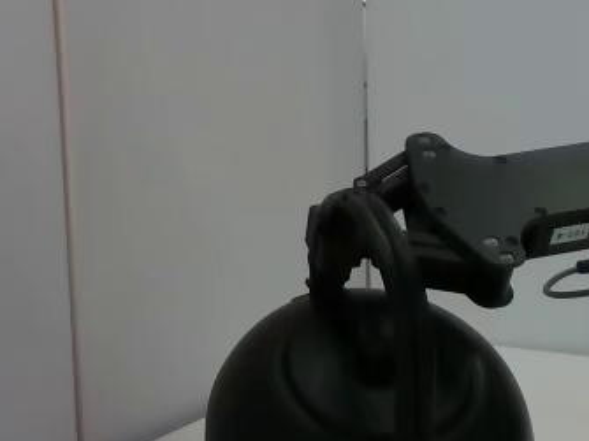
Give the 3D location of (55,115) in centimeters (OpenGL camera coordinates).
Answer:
(-14.3, 6.3, -63.5)

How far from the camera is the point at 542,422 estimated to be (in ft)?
2.452

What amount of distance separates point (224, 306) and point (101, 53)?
0.227 m

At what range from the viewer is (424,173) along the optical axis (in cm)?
43.4

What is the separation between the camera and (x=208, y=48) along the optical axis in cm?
76.7

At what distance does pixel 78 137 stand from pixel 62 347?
0.425 ft

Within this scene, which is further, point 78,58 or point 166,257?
point 166,257

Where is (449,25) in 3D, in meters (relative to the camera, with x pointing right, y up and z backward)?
(0.133, 0.169, -0.941)

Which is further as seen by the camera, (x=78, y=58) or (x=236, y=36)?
(x=236, y=36)

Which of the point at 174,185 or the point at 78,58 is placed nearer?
the point at 78,58

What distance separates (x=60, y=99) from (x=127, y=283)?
0.442 ft

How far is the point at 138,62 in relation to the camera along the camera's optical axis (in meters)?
0.699

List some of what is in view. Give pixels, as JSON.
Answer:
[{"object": "handle", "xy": [354, 238]}]

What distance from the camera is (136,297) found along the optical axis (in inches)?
27.97

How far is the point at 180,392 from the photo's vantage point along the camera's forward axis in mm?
757

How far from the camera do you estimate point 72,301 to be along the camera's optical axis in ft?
2.149

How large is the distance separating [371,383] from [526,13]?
59.8cm

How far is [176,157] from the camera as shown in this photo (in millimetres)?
742
